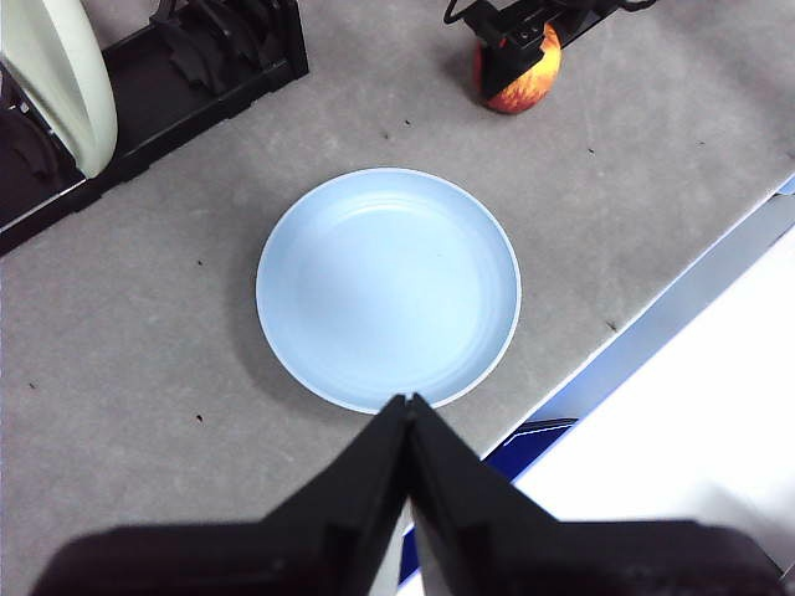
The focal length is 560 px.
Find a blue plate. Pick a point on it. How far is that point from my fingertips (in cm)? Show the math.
Where the fingertips would meet: at (411, 434), depth: about 12.3 cm
Blue plate: at (390, 288), depth: about 44.4 cm
Forward = object depth - fingertip depth = 44.4 - 12.3 = 32.1 cm
Right of the fingertips: about -1.4 cm
Down from the fingertips: about -3.8 cm
Straight-line distance = sqrt(forward^2 + right^2 + down^2) = sqrt(32.1^2 + (-1.4)^2 + (-3.8)^2) = 32.4 cm
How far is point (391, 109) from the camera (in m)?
0.510
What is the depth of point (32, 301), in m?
0.431
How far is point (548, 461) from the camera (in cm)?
40.9
